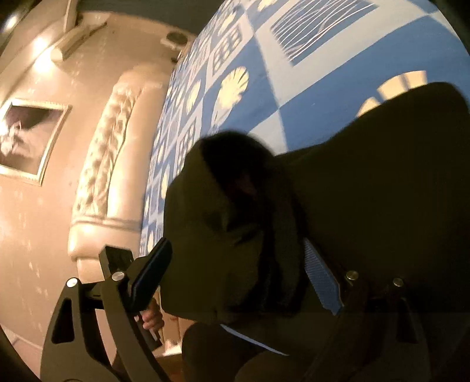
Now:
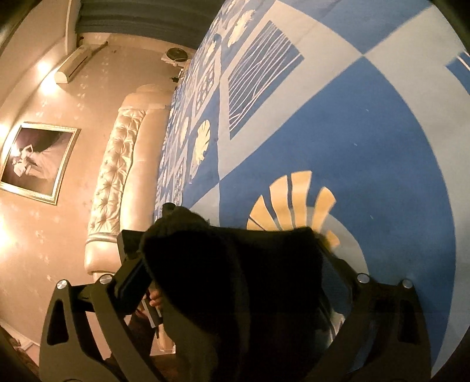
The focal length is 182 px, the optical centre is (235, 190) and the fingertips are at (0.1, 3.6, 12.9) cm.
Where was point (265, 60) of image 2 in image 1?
[328, 7]
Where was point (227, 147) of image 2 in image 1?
[288, 74]
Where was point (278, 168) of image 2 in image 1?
[383, 73]
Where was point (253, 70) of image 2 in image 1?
[312, 14]
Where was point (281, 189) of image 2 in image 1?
[396, 87]
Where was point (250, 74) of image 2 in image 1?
[309, 17]
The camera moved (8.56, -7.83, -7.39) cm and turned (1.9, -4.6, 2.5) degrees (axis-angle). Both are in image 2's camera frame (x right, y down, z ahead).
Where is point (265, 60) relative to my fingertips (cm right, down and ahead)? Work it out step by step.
In image 1: (328, 7)
Lens distortion: too large to triangulate
Estimated depth ≈ 19.2 cm
Right of the camera ≈ 4.0 cm
Down from the camera ≈ -17.1 cm
From the fingertips = (right, down, depth) - fingertips = (4.0, -17.1, 19.2) - (0.1, 3.6, 12.9) = (3.9, -20.7, 6.3) cm
Would closing now pinch that exact spot? no
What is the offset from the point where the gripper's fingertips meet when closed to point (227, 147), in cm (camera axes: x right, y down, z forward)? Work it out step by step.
In image 1: (288, 74)
Lens distortion: too large to triangulate
Estimated depth ≈ 25.6 cm
Right of the camera ≈ -1.1 cm
Down from the camera ≈ -6.2 cm
From the fingertips = (right, down, depth) - fingertips = (-1.1, -6.2, 25.6) - (0.1, 3.6, 12.9) = (-1.2, -9.8, 12.7) cm
Would closing now pinch that exact spot? no
